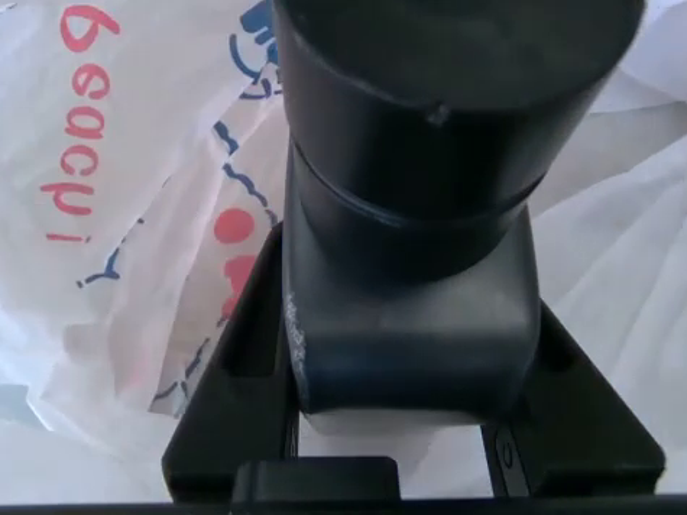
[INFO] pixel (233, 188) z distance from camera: 19.2 cm
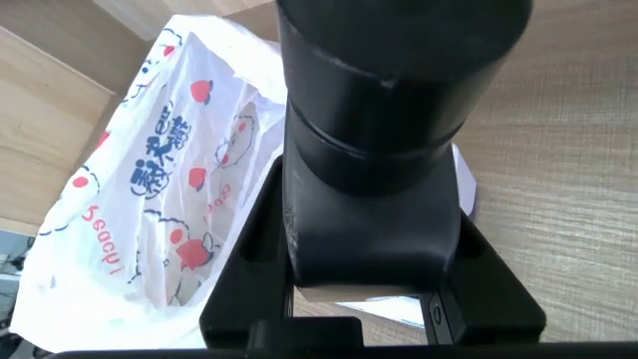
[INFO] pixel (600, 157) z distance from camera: 22.9 cm
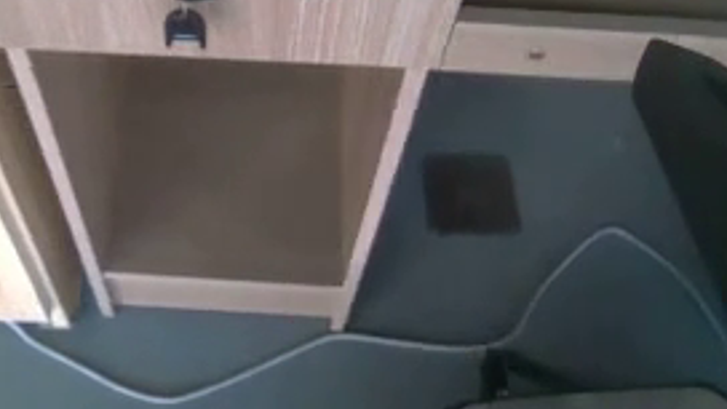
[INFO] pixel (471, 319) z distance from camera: 112.9 cm
